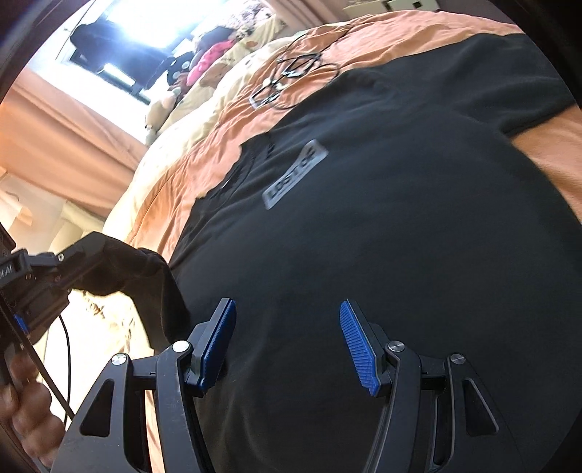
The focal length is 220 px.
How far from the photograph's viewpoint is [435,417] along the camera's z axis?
0.157 feet

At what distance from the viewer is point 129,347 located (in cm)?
64.5

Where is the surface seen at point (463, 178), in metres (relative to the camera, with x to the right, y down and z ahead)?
(0.152, -0.058, 0.149)

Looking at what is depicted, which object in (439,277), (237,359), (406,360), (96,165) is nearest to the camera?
(406,360)

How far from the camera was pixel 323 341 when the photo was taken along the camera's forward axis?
162mm

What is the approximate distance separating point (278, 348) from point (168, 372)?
0.131 meters

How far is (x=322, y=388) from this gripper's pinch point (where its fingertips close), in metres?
0.070

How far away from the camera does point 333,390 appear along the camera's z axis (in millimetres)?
135

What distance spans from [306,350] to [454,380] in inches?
5.02

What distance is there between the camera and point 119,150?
1.100m

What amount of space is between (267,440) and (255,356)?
7.7 centimetres

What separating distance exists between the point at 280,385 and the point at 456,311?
0.137 metres

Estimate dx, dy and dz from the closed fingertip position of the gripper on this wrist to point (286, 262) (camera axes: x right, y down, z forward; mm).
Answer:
(-1, -21, 90)

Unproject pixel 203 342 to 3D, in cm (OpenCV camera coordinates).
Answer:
(-3.0, 3.5, 7.5)

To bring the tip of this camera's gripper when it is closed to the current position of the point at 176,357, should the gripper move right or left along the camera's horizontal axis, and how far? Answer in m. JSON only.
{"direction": "left", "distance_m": 0.037}

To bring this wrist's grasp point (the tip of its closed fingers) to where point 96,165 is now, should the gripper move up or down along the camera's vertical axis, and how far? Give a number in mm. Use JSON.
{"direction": "up", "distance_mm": 586}

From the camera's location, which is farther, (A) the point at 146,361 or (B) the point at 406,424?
(A) the point at 146,361

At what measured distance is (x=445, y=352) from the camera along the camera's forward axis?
104 millimetres

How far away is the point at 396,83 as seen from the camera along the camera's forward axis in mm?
247

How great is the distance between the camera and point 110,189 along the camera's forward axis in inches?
50.51

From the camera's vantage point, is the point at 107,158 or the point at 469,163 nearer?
the point at 469,163

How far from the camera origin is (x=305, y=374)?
0.500 ft

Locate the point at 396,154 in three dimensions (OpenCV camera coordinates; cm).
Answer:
(11.2, -9.4, 20.5)

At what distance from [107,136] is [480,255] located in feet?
5.550

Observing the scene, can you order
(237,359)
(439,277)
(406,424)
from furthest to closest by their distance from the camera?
(237,359), (439,277), (406,424)

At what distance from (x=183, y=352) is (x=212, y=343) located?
1.3 cm

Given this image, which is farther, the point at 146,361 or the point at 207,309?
the point at 207,309
